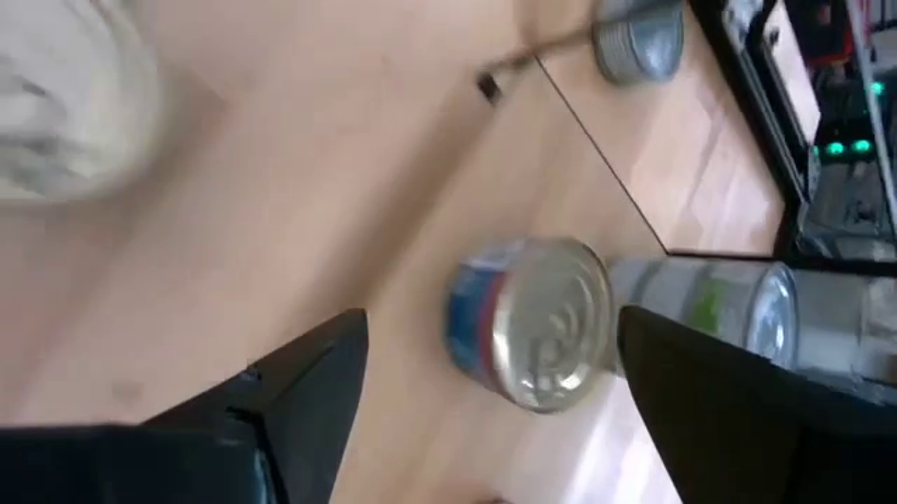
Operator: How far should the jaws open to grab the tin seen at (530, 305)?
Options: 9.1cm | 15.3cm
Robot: 9.1cm
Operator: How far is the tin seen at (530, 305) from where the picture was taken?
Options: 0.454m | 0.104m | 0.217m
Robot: 0.217m
